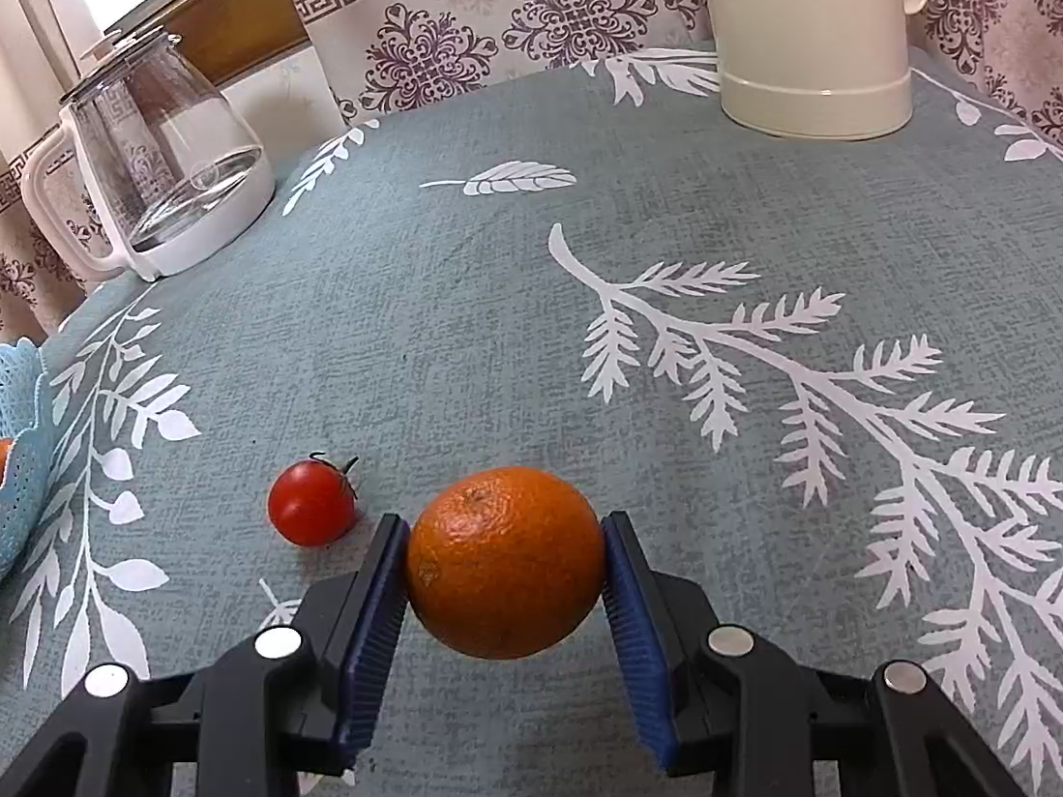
Question: Listing the cherry tomato at pixel (313,509) and the orange at pixel (507,557) by position from left to right, someone accidentally reversed the order. Which ended up first, the cherry tomato at pixel (313,509) or the orange at pixel (507,557)?
Answer: the orange

Question: The cherry tomato at pixel (313,509) is not as close as the orange at pixel (507,557) to which side edge of the photo, left or right?
Answer: right

Question: In a depth map coloured red for near and blue for far, would the orange at pixel (507,557) be bluer than the cherry tomato at pixel (313,509)?
Answer: no

Question: Suppose a cable pulls the cherry tomato at pixel (313,509) and the orange at pixel (507,557) toward the lens at the same speed. Does the orange at pixel (507,557) arrive first?
Answer: yes

